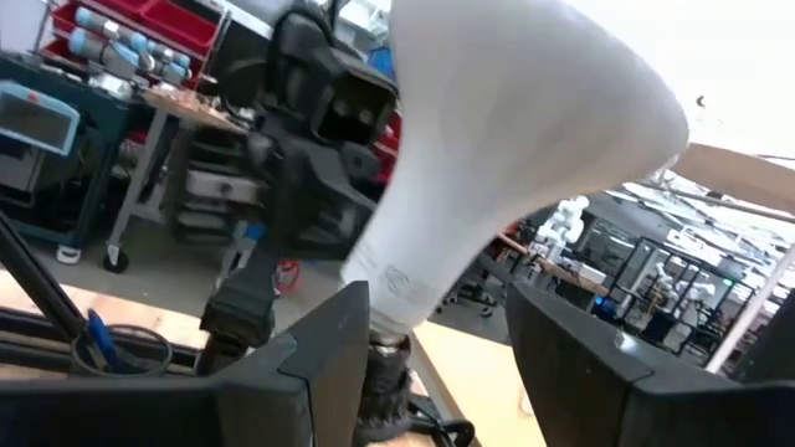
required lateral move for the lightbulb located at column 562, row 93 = Right.
